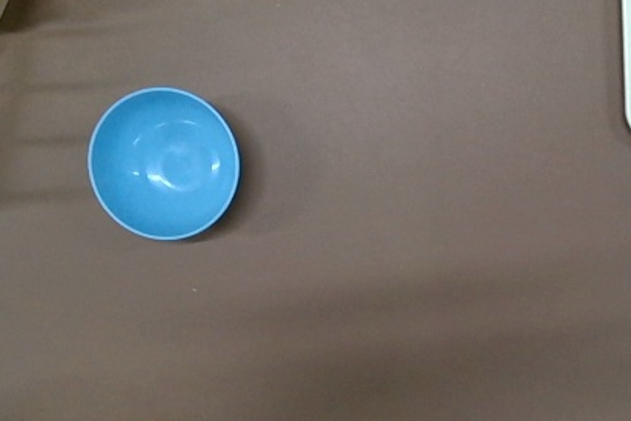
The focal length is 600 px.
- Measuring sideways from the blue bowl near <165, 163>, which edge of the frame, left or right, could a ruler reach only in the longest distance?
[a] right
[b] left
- a
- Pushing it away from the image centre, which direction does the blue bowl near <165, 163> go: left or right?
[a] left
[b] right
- a
